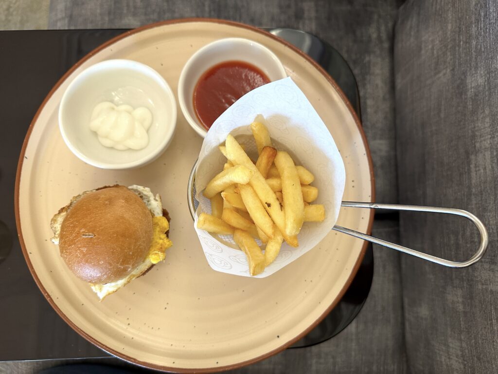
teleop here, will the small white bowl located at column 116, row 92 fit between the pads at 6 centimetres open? No
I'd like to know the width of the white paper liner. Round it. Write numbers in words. Eleven centimetres
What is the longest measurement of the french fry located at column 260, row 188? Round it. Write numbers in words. Nine centimetres
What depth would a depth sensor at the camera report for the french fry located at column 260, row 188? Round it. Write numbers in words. Thirty-two centimetres
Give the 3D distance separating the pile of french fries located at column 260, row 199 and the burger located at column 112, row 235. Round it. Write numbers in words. Eleven centimetres
